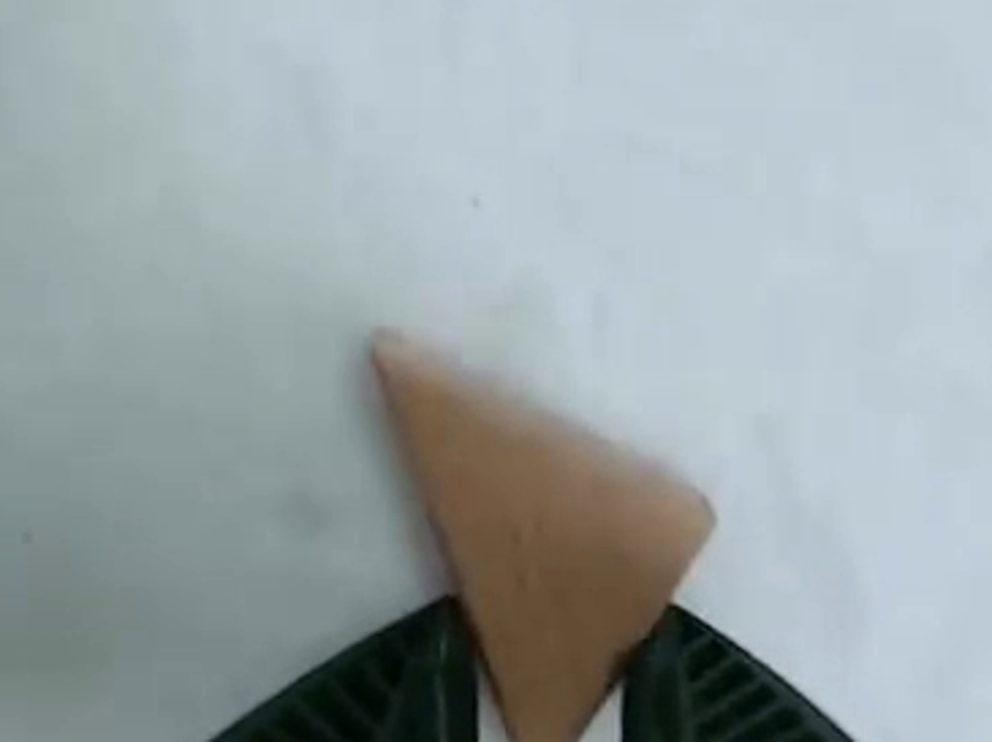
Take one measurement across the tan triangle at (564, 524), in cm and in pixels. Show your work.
True size ≈ 2.4 cm
Endpoints: (447, 570), (682, 478)
Size in pixels = √((682 - 447)² + (570 - 478)²) = 252 px
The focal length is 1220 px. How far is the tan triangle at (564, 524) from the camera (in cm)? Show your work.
Distance from the camera = focal length · true size / size in pixels = 1220 · 2.4 / 252 = 11.6 cm
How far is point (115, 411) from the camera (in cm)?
11.3
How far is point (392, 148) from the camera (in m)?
0.105
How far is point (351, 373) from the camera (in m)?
0.111
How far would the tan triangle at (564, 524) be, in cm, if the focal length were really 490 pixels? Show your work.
Distance from the camera = focal length · true size / size in pixels = 490 · 2.4 / 252 = 4.7 cm
